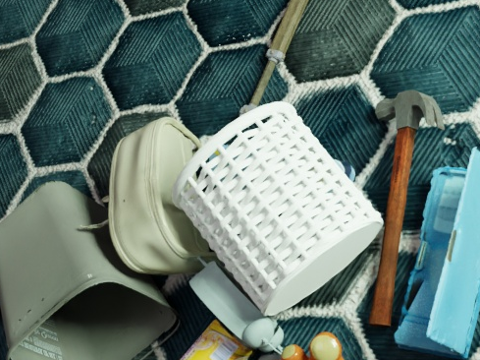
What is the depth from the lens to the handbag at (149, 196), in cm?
122.6
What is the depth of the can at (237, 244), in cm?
123.4
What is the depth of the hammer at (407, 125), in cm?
112.6
